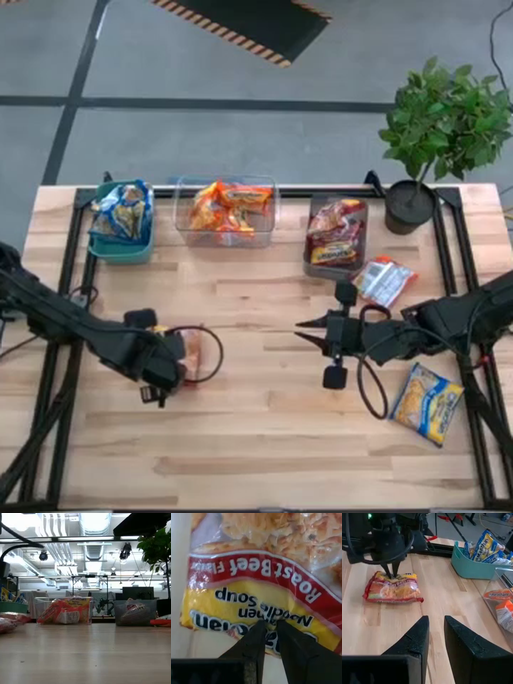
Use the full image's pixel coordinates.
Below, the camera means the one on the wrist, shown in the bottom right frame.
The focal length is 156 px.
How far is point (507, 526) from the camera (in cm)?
483.5
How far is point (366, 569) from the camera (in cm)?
45.7
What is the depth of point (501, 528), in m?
4.47
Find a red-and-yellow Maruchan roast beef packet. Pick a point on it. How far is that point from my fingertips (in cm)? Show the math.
Where the fingertips would meet: pixel (439, 624), depth ≈ 10.9 cm
Red-and-yellow Maruchan roast beef packet: pixel (393, 589), depth ≈ 37.1 cm
Forward = object depth − fingertip depth = 37.1 − 10.9 = 26.2 cm
Right of the fingertips ≈ -8.5 cm
Down from the fingertips ≈ -4.0 cm
Total distance = √(forward² + right² + down²) = √(26.2² + (-8.5)² + (-4.0)²) = 27.8 cm
